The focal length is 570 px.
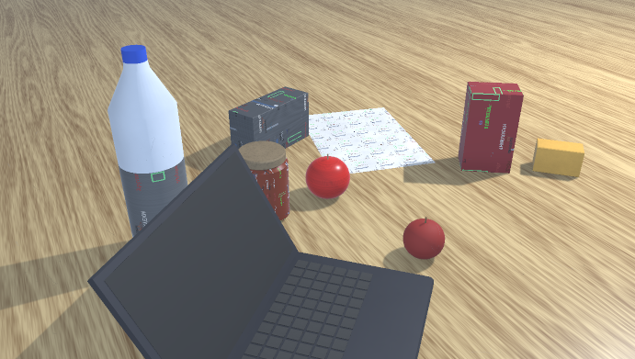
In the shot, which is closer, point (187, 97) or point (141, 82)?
point (141, 82)

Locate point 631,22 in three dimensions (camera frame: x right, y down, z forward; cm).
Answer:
(118.1, -59.1, 209.1)

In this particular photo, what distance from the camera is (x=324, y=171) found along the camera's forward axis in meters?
0.95

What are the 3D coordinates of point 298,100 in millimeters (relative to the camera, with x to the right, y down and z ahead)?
(-39, -161, 1153)

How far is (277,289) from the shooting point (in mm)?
766

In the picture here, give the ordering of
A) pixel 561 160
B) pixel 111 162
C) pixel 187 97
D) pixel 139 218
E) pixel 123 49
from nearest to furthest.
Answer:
pixel 123 49, pixel 139 218, pixel 561 160, pixel 111 162, pixel 187 97

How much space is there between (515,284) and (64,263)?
0.65 meters

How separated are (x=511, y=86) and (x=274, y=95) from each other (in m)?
0.46

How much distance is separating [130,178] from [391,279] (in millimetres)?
378

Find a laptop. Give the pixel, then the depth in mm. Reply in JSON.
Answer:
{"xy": [257, 300], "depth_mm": 727}

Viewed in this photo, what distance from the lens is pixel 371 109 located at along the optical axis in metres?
1.35

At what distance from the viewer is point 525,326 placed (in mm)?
717

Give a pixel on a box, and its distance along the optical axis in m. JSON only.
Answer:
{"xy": [271, 118], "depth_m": 1.101}

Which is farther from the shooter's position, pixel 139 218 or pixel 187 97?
pixel 187 97

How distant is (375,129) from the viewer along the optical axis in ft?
4.11

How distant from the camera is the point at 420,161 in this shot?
1.12 metres

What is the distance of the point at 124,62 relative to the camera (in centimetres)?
71.4

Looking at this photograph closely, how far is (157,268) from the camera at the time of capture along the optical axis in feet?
1.97

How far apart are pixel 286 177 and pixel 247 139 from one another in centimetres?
22.1
